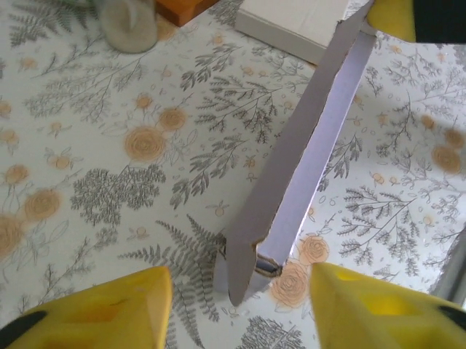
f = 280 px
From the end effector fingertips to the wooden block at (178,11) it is three hundred sixty-six millimetres.
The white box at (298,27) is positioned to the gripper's right.
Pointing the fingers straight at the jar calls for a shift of one hundred seventeen millimetres to the left and eighty-eight millimetres up.
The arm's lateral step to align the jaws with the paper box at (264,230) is eleven millimetres to the right.
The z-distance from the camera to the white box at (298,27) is three hundred sixty-two millimetres.
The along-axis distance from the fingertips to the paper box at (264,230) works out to thirty-four millimetres.
